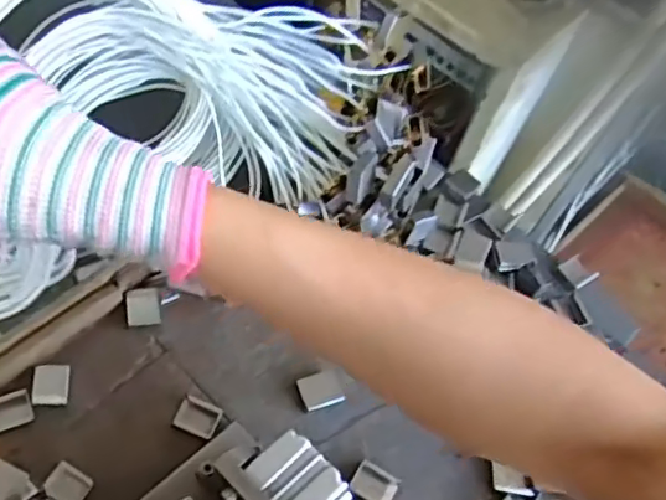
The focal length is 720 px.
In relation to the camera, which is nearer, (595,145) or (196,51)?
(196,51)

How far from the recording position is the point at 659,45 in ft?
3.130

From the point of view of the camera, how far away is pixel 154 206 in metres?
0.236

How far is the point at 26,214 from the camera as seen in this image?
22.3 centimetres

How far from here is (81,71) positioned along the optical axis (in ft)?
2.102

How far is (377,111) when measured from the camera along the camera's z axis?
1.824ft

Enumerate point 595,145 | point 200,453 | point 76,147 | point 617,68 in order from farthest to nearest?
point 595,145
point 617,68
point 200,453
point 76,147

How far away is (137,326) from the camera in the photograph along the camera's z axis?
1.873 ft

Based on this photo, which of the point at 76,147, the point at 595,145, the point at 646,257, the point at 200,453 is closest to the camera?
the point at 76,147

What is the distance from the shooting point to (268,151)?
22.69 inches

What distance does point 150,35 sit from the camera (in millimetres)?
598

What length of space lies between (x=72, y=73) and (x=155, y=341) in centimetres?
26.0

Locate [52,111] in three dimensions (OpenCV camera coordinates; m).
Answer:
(-0.096, -0.047, 0.238)

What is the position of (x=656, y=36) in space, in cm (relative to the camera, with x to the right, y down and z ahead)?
(37.8, -25.1, 94.8)

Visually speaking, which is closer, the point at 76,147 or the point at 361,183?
the point at 76,147

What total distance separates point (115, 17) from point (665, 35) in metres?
0.662

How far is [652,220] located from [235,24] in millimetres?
1121

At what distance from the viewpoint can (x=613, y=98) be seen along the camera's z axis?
3.522 ft

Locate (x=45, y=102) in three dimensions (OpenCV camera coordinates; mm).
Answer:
(-98, -50, 238)

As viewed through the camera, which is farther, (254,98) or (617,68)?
(617,68)

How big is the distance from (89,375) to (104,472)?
0.258 ft

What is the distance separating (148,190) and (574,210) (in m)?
1.217

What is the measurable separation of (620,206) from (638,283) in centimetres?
15.3
